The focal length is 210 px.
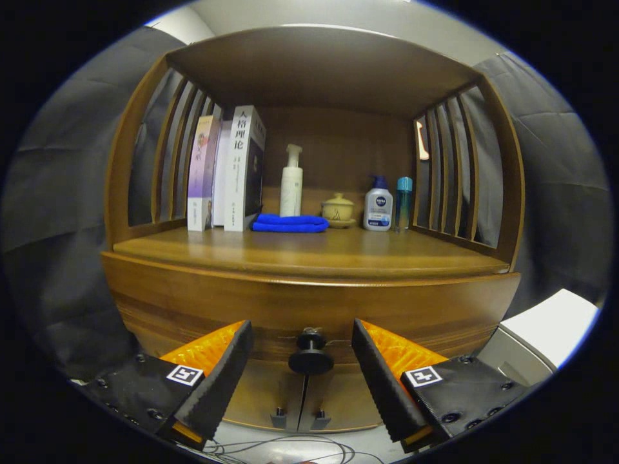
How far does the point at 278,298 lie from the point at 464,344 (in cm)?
23.9

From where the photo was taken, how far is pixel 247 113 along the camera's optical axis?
31.7 cm

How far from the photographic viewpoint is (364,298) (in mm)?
163

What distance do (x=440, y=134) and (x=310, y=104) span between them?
1.099 feet

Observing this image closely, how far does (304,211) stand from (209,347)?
0.453m

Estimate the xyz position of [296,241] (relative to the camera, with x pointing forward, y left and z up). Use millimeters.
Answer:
(300, 19, -15)

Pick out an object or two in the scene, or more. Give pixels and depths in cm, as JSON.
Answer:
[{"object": "slim blue bottle", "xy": [403, 201], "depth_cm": 43.2}, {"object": "small lidded pot", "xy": [338, 210], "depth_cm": 42.9}, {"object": "folded blue cloth", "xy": [289, 223], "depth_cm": 36.6}, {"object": "white lotion bottle", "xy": [378, 206], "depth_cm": 43.3}, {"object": "tabletop", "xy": [310, 252], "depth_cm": 24.2}, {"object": "white pump bottle", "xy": [291, 182], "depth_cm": 41.3}]

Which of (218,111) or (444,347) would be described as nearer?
(444,347)

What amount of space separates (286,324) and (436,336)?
0.520ft

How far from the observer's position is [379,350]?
0.318 ft

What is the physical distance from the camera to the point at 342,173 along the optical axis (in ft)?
1.679

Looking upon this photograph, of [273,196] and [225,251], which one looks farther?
[273,196]

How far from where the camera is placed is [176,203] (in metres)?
0.341

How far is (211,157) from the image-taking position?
33.2 centimetres

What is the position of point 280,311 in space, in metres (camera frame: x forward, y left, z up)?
(0.164, 0.025, -0.076)

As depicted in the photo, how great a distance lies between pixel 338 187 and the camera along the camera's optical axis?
0.518m

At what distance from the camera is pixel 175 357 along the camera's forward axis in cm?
7.4

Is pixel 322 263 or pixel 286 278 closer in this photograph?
pixel 286 278
